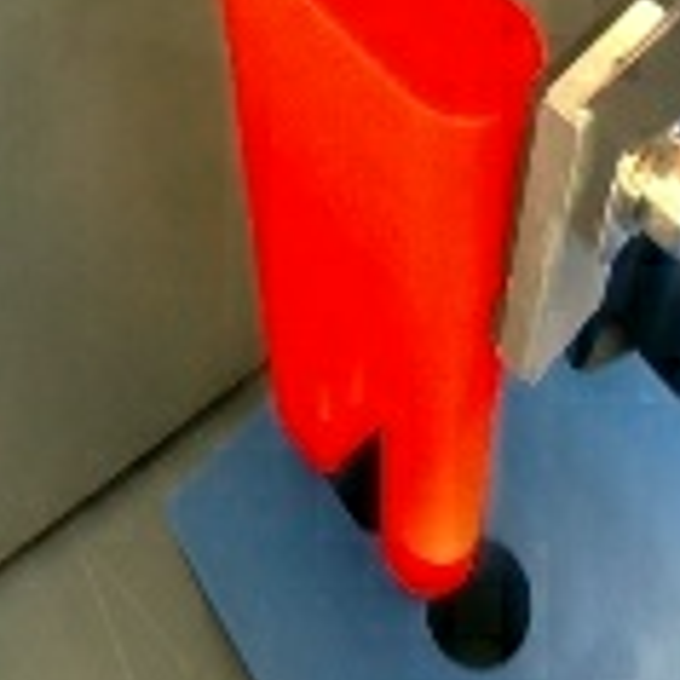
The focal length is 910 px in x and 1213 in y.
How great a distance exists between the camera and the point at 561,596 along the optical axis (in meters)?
0.188

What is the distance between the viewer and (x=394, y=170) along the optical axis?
0.117m

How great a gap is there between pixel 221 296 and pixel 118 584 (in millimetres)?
67

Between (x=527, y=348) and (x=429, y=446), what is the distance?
0.092 feet

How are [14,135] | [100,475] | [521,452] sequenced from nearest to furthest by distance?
[521,452] → [14,135] → [100,475]

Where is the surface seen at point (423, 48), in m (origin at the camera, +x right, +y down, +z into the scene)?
(0.010, -0.027, 0.112)

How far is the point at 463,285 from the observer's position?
0.404 feet

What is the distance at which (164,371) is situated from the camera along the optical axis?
0.843ft

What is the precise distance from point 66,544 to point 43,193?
0.074 meters

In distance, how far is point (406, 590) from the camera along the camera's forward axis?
190 mm

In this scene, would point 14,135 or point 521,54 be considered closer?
point 521,54

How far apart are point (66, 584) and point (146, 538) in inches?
0.94

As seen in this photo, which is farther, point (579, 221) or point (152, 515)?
point (152, 515)

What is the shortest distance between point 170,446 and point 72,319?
0.041 metres

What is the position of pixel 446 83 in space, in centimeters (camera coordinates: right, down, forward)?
(1.3, -2.3, 10.9)

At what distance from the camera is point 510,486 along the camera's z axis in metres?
0.199

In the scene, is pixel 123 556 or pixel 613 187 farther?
pixel 123 556

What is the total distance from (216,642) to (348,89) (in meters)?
0.153

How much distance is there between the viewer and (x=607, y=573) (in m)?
0.190

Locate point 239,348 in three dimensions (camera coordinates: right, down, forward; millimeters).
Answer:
(-29, 2, 264)

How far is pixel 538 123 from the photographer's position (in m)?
0.108

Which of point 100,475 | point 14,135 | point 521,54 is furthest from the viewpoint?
point 100,475

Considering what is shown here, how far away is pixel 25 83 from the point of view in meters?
0.233
